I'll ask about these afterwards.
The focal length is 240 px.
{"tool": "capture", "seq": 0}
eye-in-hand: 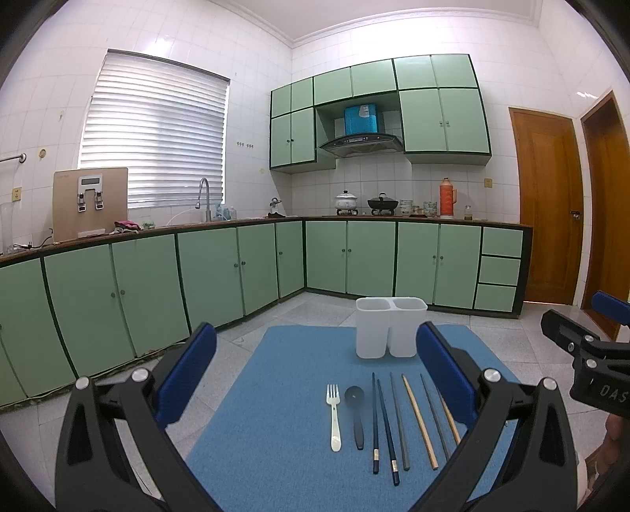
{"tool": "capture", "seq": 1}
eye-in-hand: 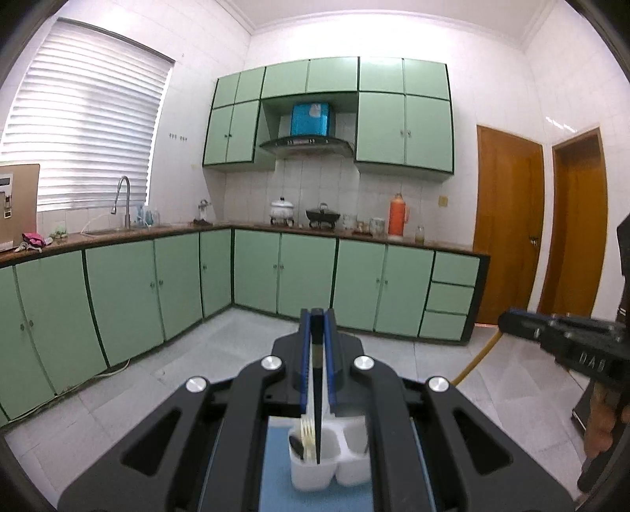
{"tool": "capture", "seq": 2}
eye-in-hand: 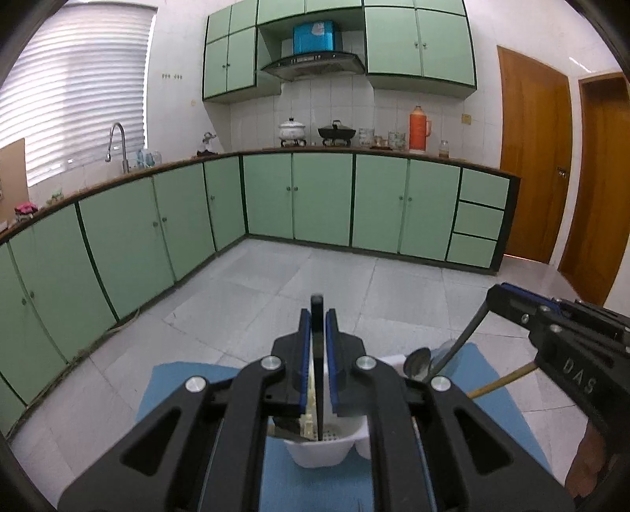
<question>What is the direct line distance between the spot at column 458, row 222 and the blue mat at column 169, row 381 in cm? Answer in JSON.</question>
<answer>{"value_cm": 170.2}</answer>
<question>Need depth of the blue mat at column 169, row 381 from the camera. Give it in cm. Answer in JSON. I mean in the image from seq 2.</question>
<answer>{"value_cm": 29.1}</answer>
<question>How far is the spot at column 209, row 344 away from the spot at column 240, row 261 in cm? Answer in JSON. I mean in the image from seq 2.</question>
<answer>{"value_cm": 82.6}</answer>
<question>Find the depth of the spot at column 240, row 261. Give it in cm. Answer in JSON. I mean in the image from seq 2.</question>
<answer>{"value_cm": 172.1}</answer>
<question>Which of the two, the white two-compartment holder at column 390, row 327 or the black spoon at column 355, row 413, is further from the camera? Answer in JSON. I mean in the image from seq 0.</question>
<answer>{"value": "white two-compartment holder"}</answer>
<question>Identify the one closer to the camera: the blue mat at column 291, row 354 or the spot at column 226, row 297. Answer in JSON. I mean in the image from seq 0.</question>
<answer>{"value": "blue mat at column 291, row 354"}</answer>
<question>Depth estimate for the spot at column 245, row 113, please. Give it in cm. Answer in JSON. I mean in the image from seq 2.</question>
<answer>{"value_cm": 213.0}</answer>
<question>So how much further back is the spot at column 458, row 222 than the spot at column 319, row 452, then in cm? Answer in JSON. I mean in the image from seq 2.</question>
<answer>{"value_cm": 126.9}</answer>
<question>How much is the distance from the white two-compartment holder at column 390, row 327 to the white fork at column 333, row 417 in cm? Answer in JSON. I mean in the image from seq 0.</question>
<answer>{"value_cm": 22.5}</answer>
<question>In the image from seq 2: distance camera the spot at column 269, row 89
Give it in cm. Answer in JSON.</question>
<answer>{"value_cm": 174.1}</answer>
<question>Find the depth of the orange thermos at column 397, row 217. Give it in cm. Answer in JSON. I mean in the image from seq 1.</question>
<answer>{"value_cm": 168.5}</answer>
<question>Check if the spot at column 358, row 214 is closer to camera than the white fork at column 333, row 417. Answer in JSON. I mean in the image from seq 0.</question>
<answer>{"value": false}</answer>
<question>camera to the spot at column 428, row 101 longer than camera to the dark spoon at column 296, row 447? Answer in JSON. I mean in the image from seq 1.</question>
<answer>{"value": true}</answer>
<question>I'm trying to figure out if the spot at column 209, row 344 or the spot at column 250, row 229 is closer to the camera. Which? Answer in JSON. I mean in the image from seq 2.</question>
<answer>{"value": "spot at column 209, row 344"}</answer>
